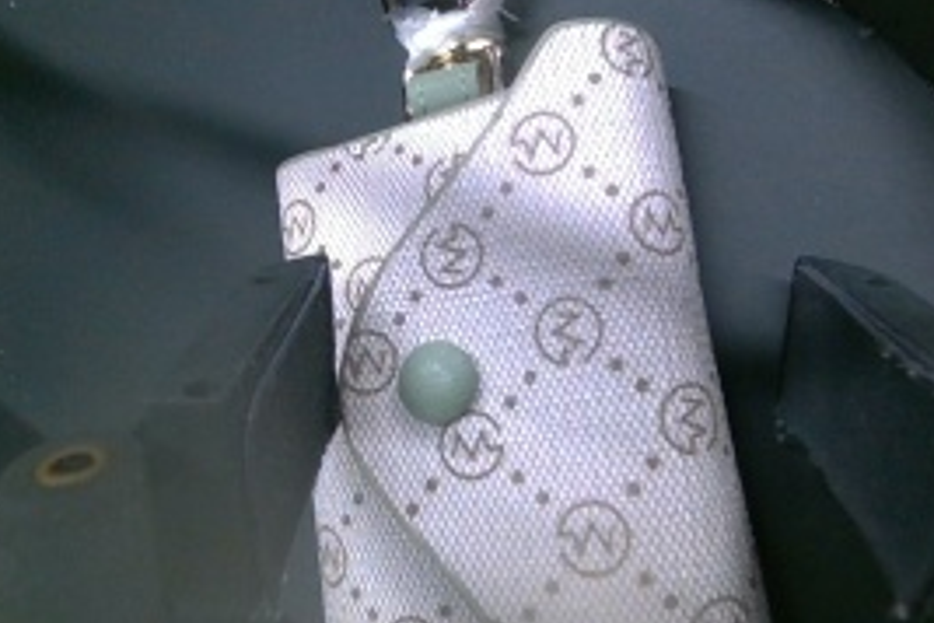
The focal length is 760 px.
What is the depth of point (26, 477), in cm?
6.2
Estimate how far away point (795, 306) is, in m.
0.087
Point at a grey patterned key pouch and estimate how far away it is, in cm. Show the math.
Pixel: (536, 554)
Edges: (345, 413), (709, 342)
Size in the image = √((709 − 345)² + (413 − 342)²) = 371 px
Physical size ≈ 4.4 cm
Distance from the camera = focal length × physical size / size in the image = 760 × 4.4 / 371 = 9.0 cm
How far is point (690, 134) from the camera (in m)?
0.117
